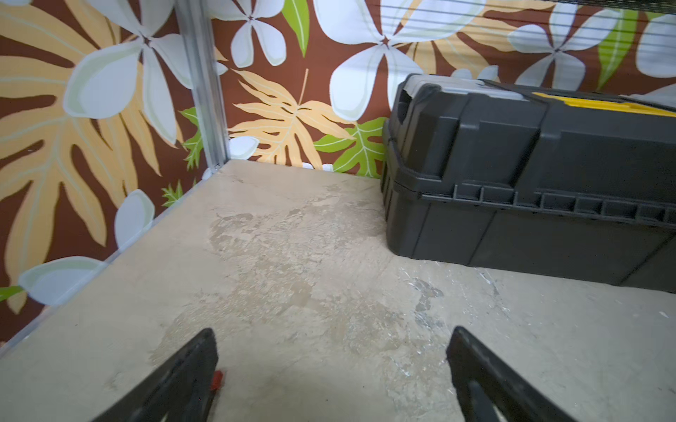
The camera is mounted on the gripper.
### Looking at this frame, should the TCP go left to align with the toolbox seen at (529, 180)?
no

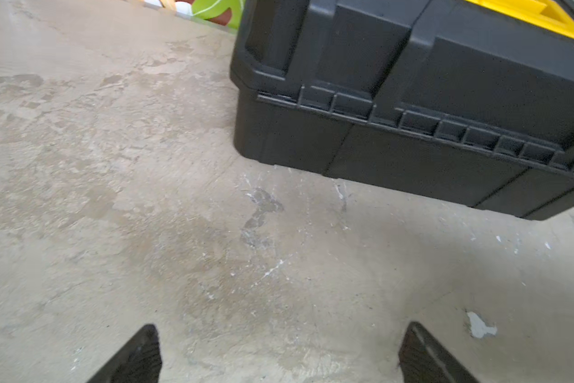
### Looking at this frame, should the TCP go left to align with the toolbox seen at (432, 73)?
no

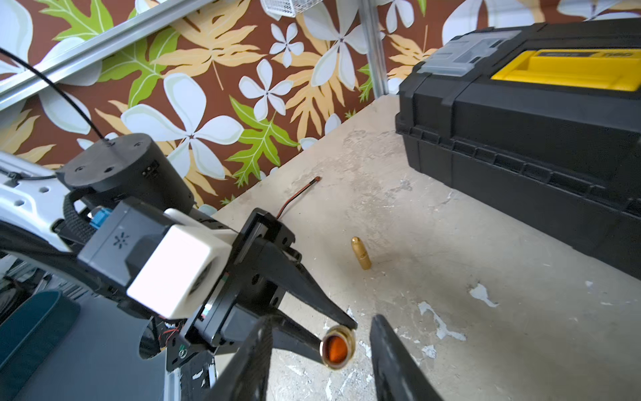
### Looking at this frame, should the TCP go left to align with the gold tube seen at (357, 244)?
no

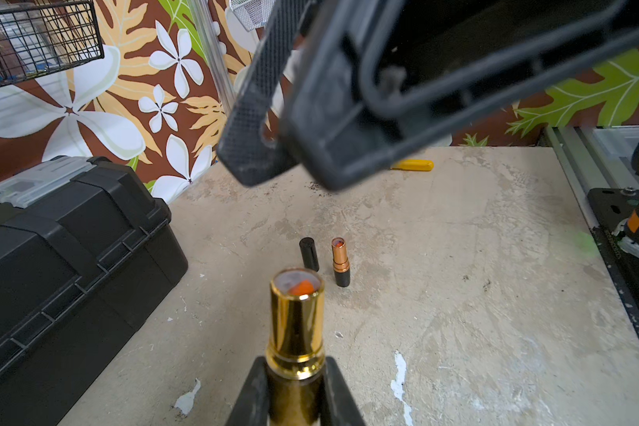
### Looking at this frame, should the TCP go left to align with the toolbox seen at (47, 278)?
yes

